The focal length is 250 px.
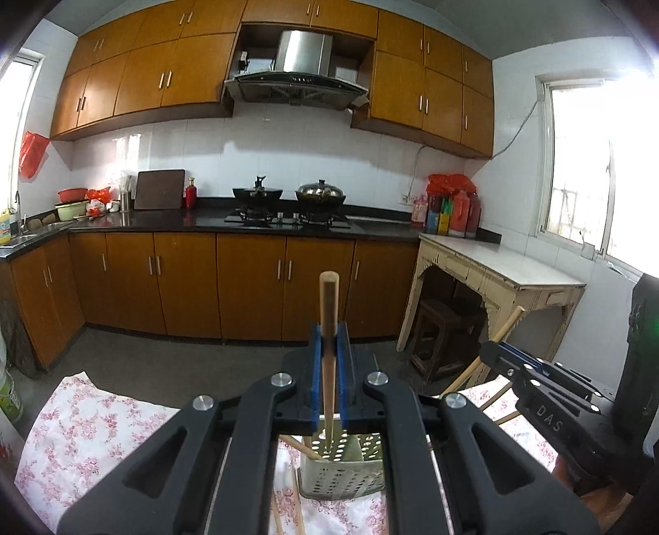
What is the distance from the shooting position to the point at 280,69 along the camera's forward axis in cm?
120.1

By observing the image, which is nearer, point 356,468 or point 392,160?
point 356,468

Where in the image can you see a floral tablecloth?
(95, 428)

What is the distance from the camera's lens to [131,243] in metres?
1.121

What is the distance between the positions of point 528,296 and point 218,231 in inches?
57.57

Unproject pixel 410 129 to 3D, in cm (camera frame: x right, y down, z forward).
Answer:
(55.8, -95.7, 148.9)

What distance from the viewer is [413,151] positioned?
186.4cm

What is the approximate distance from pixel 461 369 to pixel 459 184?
1420mm

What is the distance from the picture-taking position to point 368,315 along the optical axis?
1614 millimetres

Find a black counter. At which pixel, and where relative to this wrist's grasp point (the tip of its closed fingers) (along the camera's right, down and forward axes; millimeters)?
[205, 219], offset (-717, -317, 1197)

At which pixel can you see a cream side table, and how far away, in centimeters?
(501, 268), 89.3 centimeters

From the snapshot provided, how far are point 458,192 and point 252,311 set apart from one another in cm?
170.7

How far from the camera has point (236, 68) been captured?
124.2 centimetres

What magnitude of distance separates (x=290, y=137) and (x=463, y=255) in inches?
55.35

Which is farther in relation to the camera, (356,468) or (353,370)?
(356,468)

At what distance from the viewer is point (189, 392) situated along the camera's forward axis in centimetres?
103.3

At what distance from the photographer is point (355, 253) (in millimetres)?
1435

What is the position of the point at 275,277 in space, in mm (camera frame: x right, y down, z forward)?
(-297, 48, 1384)

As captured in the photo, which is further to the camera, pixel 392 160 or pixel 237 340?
pixel 392 160

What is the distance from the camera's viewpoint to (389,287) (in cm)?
156.8

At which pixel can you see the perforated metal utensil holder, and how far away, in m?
[342,474], 0.213 m

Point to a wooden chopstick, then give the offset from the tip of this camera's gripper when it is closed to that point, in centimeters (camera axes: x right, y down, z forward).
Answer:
(330, 304), offset (0.1, -2.0, -3.0)
